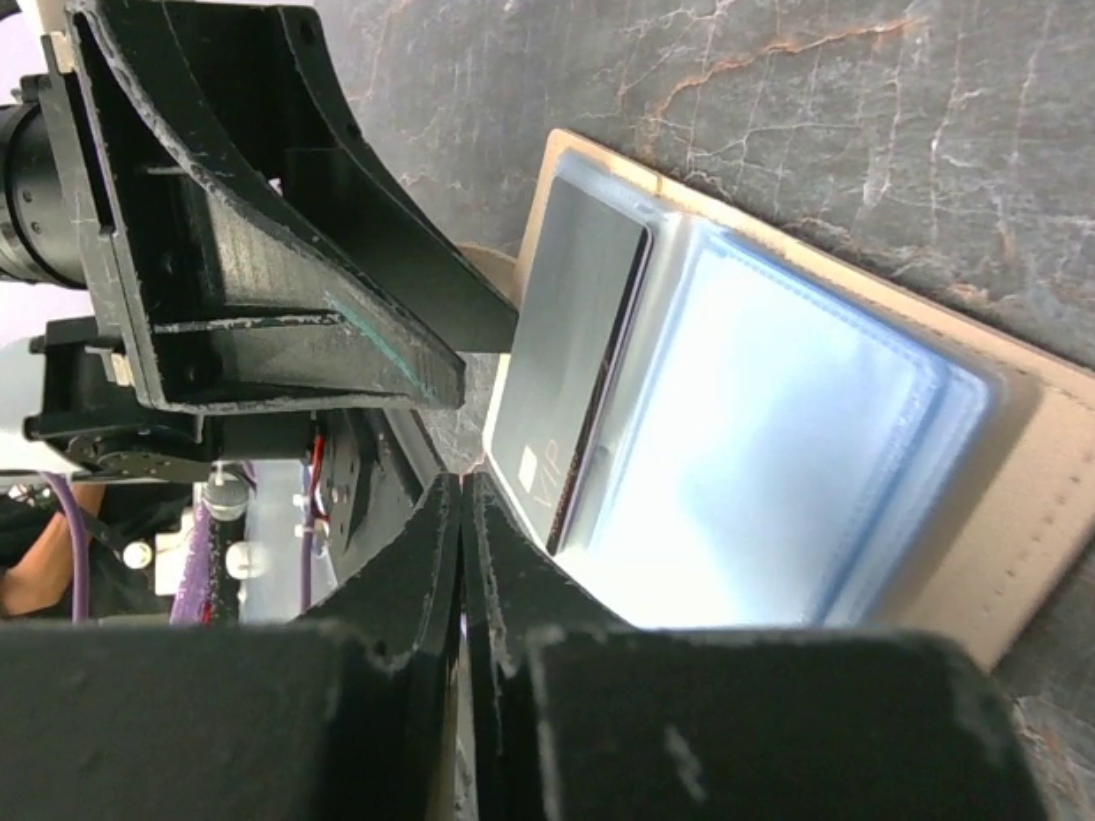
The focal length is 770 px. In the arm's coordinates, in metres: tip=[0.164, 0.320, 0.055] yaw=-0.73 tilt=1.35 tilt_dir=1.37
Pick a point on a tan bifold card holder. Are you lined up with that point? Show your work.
Tan bifold card holder: pixel (1069, 440)
Spot straight below the gripper: (638, 487)
Gap right in the picture ≈ 0.082 m
Gap up in the picture ≈ 0.006 m
Picture right, in the arm's axes = (cos(yaw), sin(yaw)) = (cos(-0.73), sin(-0.73)) = (0.745, -0.667)
Picture up, in the arm's axes = (-sin(yaw), cos(yaw)) = (0.667, 0.745)
Move = gap right × picture right + gap up × picture up = 0.082 × (0.745, -0.667) + 0.006 × (0.667, 0.745) = (0.065, -0.050) m
New position = tip + move = (0.164, 0.320) + (0.065, -0.050) = (0.229, 0.270) m
Length of the move = √(0.065² + (-0.050)²) = 0.082 m
Lined up (within 0.02 m)? 0.082 ≥ 0.02, so no
